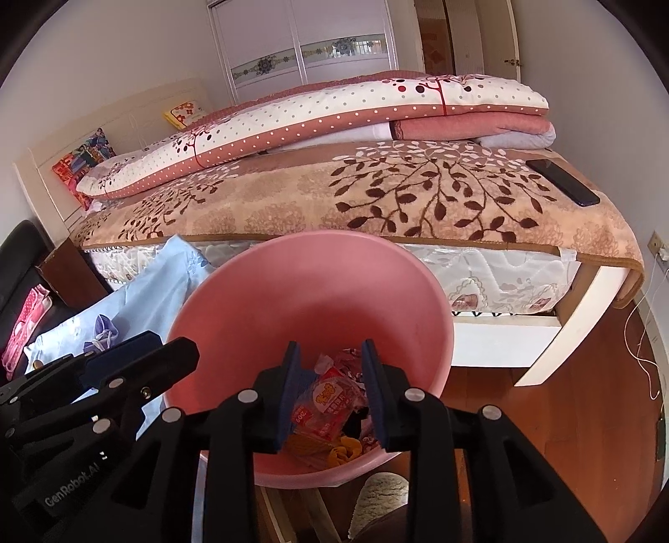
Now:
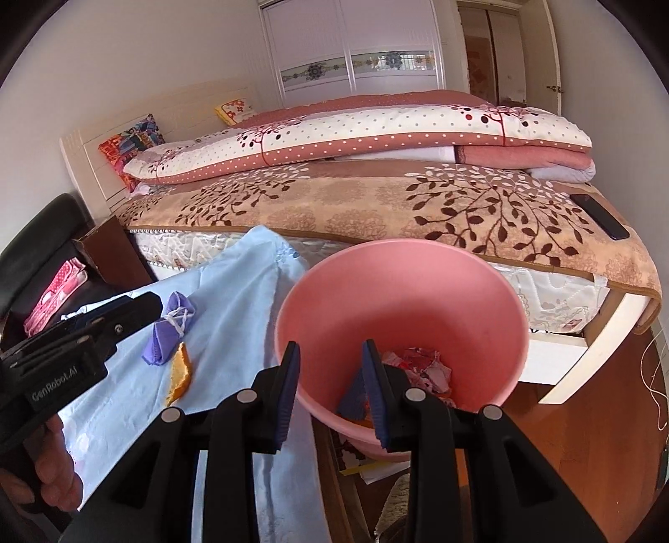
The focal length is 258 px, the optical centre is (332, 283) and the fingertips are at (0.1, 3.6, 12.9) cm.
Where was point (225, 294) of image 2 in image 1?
[144, 312]
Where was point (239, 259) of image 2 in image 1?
[156, 274]
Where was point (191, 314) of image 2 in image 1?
[115, 335]
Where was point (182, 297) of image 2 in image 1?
[106, 320]
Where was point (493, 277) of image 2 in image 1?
[408, 264]
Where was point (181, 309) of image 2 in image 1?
[105, 332]
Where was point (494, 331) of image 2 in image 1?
[418, 323]
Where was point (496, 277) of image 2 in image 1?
[412, 264]
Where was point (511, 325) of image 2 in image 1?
[433, 314]
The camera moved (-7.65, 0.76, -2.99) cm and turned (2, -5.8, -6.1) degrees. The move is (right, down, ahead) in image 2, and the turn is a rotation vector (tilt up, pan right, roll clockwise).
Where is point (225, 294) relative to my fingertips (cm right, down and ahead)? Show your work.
In image 1: (144, 312)
Lens distortion: too large to triangulate
Depth ≈ 31.5 cm
Right of the camera ≈ -13.9 cm
Down from the camera ≈ 1.3 cm
Offset = (right, down, depth) − fingertips = (-13.9, 1.3, 31.5) − (0.1, 3.6, 12.9) = (-14.0, -2.3, 18.6) cm
Between the fingers? no
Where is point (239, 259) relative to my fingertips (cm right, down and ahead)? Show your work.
In image 1: (156, 274)
Lens distortion: too large to triangulate
Depth ≈ 34.5 cm
Right of the camera ≈ -13.0 cm
Down from the camera ≈ -3.4 cm
Offset = (right, down, depth) − fingertips = (-13.0, -3.4, 34.5) − (0.1, 3.6, 12.9) = (-13.1, -7.0, 21.6) cm
Between the fingers? no
